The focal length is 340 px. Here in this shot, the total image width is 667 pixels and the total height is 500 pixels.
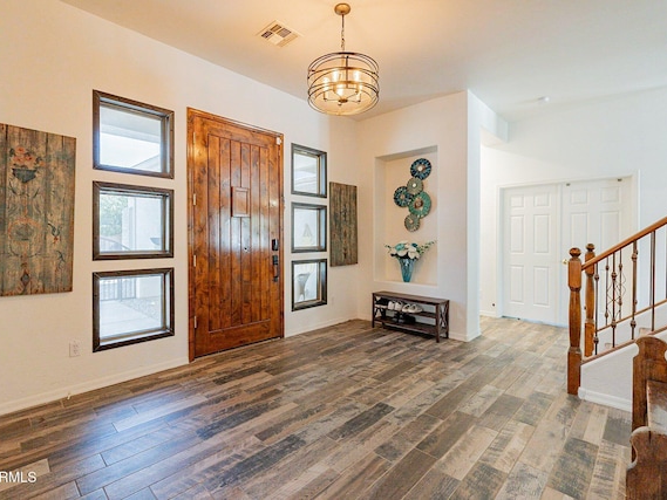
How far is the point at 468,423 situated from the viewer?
234 cm

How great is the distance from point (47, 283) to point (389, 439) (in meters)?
2.73

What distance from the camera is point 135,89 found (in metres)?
3.05

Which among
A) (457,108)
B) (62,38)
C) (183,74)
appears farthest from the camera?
(457,108)

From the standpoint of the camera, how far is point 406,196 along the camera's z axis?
16.9 ft

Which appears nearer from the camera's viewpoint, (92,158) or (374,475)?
(374,475)

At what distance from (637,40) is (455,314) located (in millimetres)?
3236

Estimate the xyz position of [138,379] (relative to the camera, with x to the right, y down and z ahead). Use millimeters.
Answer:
(-1730, 1157, 3006)

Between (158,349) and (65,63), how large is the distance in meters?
2.53

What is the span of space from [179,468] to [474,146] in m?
4.42

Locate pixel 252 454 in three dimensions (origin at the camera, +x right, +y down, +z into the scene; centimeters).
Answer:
(-47, 119, 197)

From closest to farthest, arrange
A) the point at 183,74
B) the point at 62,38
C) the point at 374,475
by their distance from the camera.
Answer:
1. the point at 374,475
2. the point at 62,38
3. the point at 183,74

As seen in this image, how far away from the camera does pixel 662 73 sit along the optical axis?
3.85 metres

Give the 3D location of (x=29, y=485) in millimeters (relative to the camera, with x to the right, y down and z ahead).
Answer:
(-1545, 1199, 1711)

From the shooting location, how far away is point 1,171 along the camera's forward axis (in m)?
2.36

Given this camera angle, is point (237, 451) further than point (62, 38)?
No

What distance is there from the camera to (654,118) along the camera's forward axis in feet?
14.0

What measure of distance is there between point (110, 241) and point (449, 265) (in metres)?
3.74

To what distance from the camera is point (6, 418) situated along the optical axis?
234 centimetres

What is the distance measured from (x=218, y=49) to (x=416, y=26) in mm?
1883

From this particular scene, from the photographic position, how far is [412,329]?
4501mm

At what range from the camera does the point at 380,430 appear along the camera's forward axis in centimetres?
224

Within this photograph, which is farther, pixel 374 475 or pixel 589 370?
pixel 589 370
